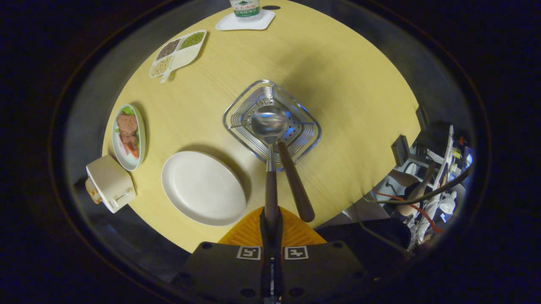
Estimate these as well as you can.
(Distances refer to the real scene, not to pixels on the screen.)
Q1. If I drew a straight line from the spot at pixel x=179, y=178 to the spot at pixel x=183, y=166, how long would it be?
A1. The Euclidean distance from the spot at pixel x=179, y=178 to the spot at pixel x=183, y=166 measures 4.1 cm.

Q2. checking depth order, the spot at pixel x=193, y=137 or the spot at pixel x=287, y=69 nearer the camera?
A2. Of the spot at pixel x=193, y=137 and the spot at pixel x=287, y=69, the one in front from the camera's view is the spot at pixel x=287, y=69.

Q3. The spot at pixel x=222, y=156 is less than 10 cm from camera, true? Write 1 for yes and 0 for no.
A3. 0

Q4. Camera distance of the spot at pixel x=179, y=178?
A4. The spot at pixel x=179, y=178 lies at roughly 25.8 cm from the camera.

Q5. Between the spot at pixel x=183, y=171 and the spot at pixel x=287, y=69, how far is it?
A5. The 3D distance between the spot at pixel x=287, y=69 and the spot at pixel x=183, y=171 comes to 31.6 cm.

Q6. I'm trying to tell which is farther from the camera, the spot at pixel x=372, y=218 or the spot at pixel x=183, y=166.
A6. Of the spot at pixel x=372, y=218 and the spot at pixel x=183, y=166, the camera is farther from the spot at pixel x=372, y=218.

